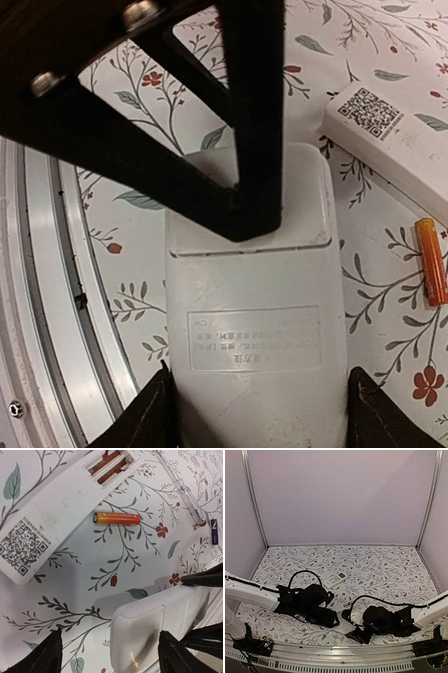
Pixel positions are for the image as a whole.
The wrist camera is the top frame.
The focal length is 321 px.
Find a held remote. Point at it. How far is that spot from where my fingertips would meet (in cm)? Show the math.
Where the fingertips would meet: pixel (261, 385), depth ≈ 9.3 cm
Held remote: pixel (256, 308), depth ≈ 8.8 cm
Ahead = object depth − fingertip depth = 8.8 − 9.3 = -0.5 cm
Right of the fingertips ≈ -0.2 cm
Down from the fingertips ≈ -2.8 cm
Straight-line distance = √(ahead² + right² + down²) = √((-0.5)² + (-0.2)² + (-2.8)²) = 2.9 cm
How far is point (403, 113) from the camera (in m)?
0.153
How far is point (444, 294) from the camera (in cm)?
12.8
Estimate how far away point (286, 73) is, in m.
0.194
